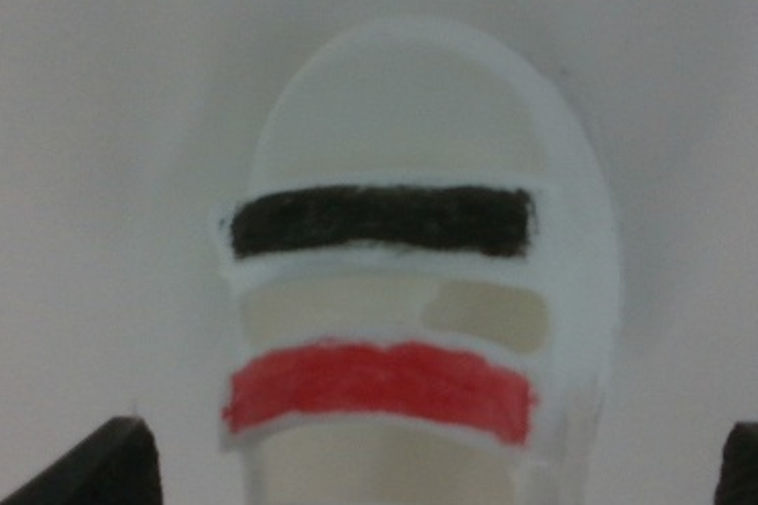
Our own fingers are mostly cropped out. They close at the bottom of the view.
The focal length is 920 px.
1. would 2 centimeters of forward travel leave the gripper short of the red strap seen at [382, 385]
Return a boolean.
false
2. Which way is the black strap seen at [382, 218] from the hand, and how far along each of the hand's axes, in centimeters?
left by 1 centimeter, up by 3 centimeters and forward by 3 centimeters
3. For a straight-on approach to the red strap seen at [382, 385], what lateral and vertical repositioning does the gripper need first, in centimeters?
left by 1 centimeter and up by 1 centimeter
